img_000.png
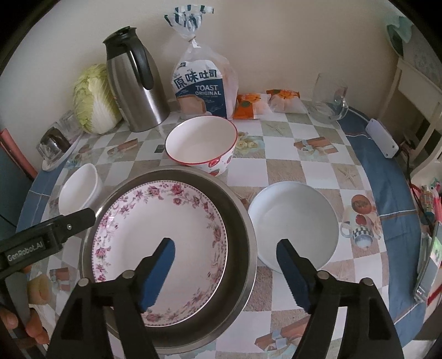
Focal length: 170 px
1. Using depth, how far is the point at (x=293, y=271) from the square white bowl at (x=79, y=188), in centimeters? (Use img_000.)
About 38.4 cm.
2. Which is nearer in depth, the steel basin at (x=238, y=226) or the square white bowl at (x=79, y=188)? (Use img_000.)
The steel basin, by the look of it.
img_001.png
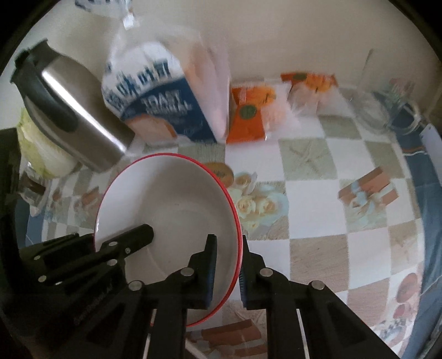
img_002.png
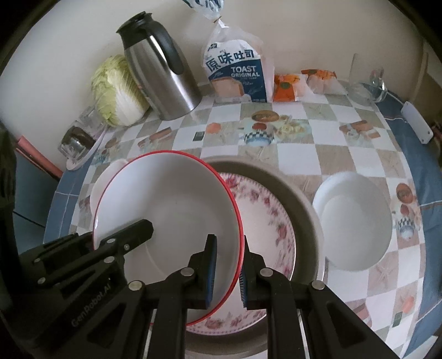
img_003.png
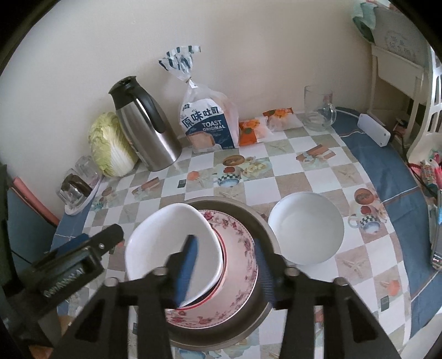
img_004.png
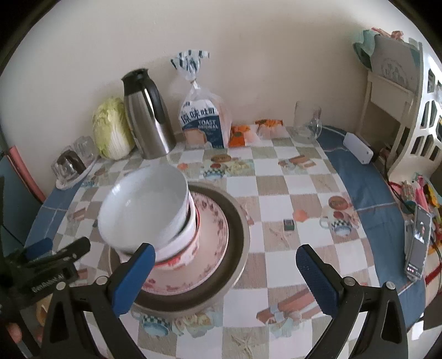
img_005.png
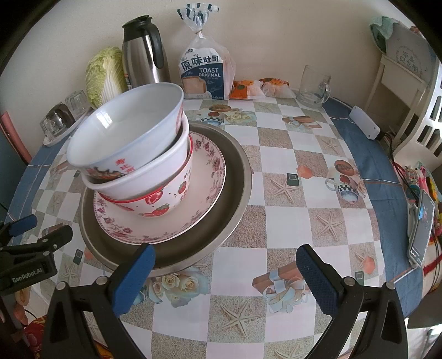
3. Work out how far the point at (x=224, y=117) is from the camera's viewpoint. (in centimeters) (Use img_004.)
Maybe 41.0 cm.
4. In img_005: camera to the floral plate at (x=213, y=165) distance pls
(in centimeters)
Estimated at 21.7 cm.
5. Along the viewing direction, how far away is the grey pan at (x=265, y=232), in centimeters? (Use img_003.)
21.6 cm from the camera.
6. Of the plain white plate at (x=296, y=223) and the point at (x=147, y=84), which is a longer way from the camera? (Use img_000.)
The point at (x=147, y=84) is the more distant one.
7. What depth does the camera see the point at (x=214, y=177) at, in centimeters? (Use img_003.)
Its depth is about 38.5 cm.
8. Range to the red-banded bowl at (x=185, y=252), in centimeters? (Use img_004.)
It's 17.5 cm away.
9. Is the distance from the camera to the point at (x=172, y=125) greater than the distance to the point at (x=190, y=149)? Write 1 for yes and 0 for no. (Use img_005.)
0
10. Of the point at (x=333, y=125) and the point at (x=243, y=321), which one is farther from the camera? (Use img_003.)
It would be the point at (x=333, y=125).
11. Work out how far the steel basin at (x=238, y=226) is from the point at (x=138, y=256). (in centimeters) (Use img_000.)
Close to 13.6 cm.
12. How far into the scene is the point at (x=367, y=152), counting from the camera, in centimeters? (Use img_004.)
Roughly 35.7 cm from the viewpoint.
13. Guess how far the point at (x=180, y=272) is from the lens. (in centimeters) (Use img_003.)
The depth is 8.0 cm.
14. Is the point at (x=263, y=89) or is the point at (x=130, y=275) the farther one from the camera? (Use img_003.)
The point at (x=263, y=89) is further away.
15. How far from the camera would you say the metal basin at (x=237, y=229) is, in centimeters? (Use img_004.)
The depth is 23.5 cm.
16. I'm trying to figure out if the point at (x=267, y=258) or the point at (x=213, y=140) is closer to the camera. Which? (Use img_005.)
Closer: the point at (x=267, y=258)
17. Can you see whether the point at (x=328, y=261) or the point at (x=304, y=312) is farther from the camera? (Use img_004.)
The point at (x=328, y=261), I'd say.
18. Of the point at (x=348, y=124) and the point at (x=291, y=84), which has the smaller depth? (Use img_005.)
The point at (x=348, y=124) is nearer.
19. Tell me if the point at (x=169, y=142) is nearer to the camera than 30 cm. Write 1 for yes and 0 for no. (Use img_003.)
0
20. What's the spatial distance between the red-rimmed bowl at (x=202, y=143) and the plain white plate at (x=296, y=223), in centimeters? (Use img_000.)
That's roughly 21.1 cm.
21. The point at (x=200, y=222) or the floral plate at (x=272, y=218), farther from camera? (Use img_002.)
The floral plate at (x=272, y=218) is further.
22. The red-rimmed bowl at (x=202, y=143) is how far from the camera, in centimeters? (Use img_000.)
That's 30.1 cm.
